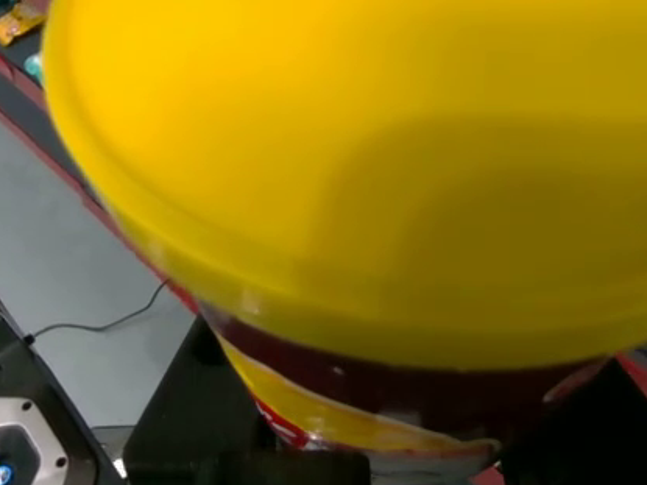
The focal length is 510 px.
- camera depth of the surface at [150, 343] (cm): 129.0
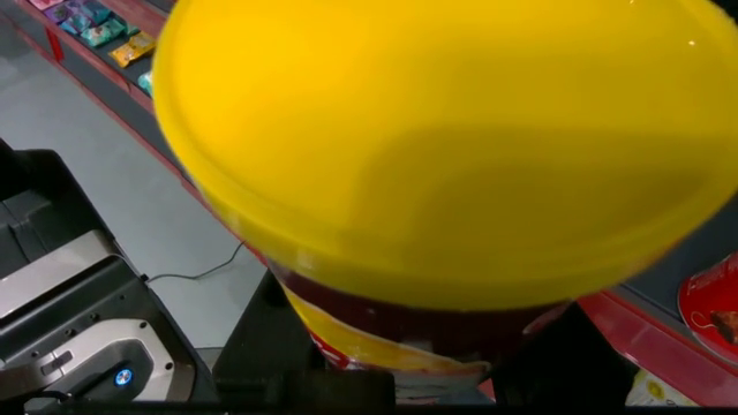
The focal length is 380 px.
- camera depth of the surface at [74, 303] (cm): 42.7
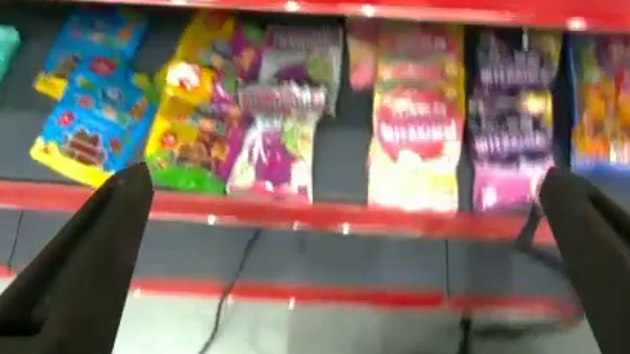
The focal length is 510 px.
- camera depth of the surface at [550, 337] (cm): 103.0
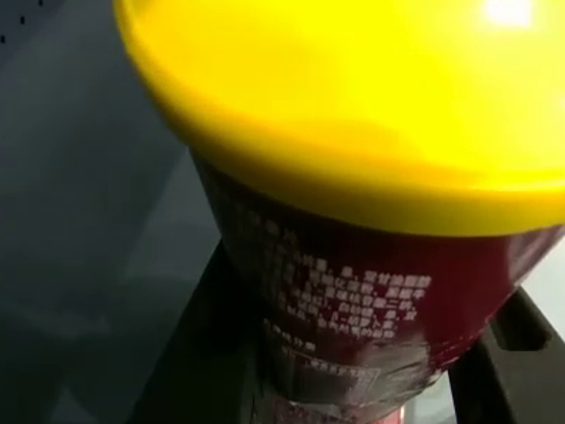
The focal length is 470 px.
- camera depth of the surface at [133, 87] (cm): 34.3
